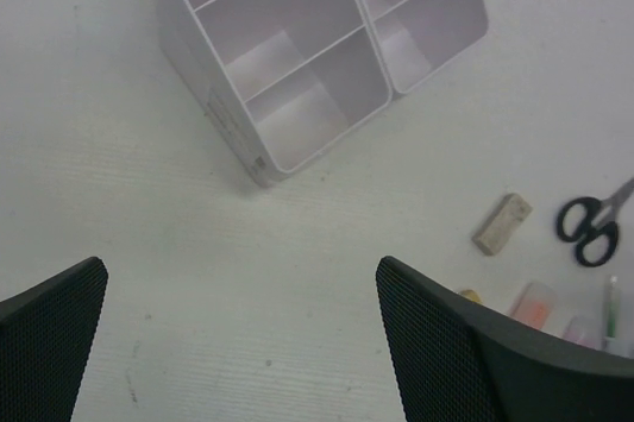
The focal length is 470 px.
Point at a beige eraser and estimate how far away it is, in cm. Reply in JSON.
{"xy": [513, 209], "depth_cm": 37.8}
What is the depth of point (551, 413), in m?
0.066
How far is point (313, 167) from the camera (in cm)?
36.1
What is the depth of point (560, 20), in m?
0.419
